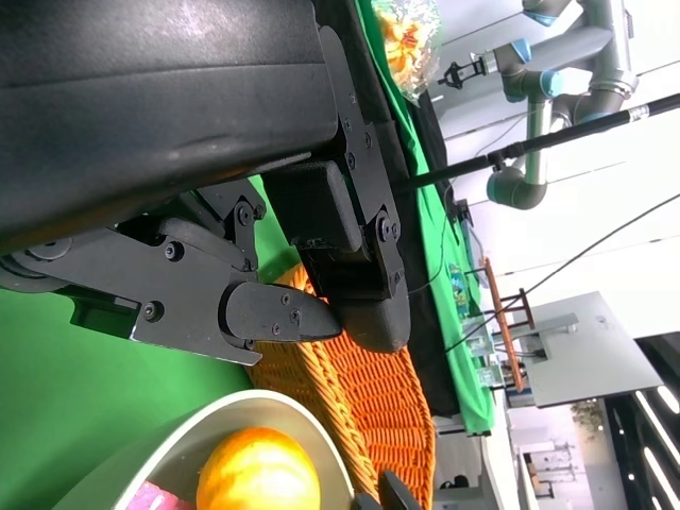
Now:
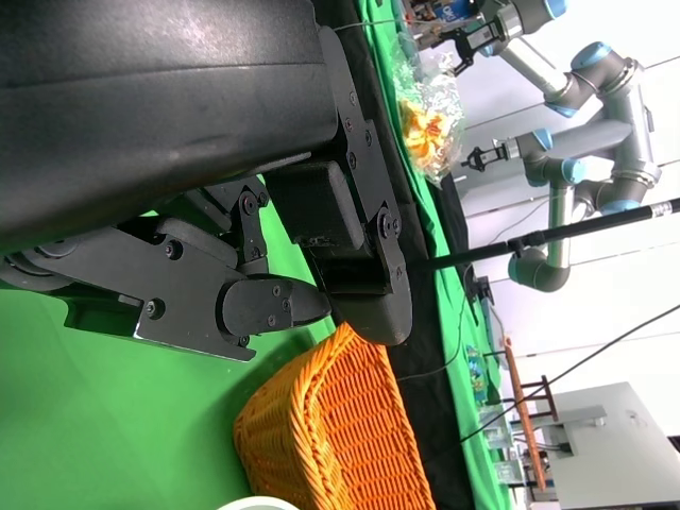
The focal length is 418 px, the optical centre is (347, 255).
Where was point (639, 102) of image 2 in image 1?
[619, 6]
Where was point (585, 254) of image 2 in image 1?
[560, 172]
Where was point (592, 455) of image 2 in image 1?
[564, 358]
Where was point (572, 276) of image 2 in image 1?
[548, 193]
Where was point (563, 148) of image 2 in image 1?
[542, 60]
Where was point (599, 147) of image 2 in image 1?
[578, 57]
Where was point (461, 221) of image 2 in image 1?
[440, 142]
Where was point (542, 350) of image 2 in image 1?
[519, 268]
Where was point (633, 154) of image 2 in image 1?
[612, 63]
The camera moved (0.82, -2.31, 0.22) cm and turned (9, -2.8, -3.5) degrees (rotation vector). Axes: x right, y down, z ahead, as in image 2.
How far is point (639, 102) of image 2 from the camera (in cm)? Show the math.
Same point in image 1: (619, 6)
Lens distortion: small
Corrected for the turn = (619, 6) rotated by (-9, 2.8, 3.5) degrees = (640, 98)
Parallax in y = 98 - 102 = -4 px, too small to triangulate
Depth by eye ~ 143.1 cm
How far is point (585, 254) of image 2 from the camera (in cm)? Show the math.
Same point in image 1: (560, 172)
Lens distortion: small
Corrected for the turn = (560, 172) rotated by (-9, 2.8, 3.5) degrees = (585, 251)
Parallax in y = 251 - 254 = -3 px, too small to triangulate
Depth by eye ~ 191.1 cm
